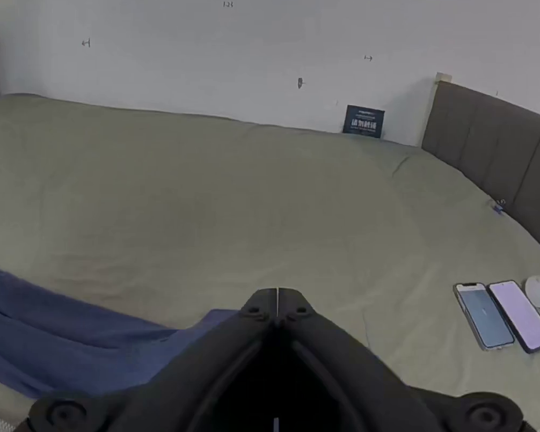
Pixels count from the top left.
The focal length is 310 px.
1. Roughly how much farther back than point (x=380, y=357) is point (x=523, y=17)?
57.4 centimeters
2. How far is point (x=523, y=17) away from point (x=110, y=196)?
188.9 centimeters
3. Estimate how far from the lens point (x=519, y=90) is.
115.2 centimeters
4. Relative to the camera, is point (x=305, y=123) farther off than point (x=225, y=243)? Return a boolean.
true
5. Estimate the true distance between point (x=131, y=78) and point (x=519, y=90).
193.5 centimeters
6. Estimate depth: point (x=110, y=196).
57.5 centimeters
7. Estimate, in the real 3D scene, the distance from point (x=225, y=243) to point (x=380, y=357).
30.5 centimeters
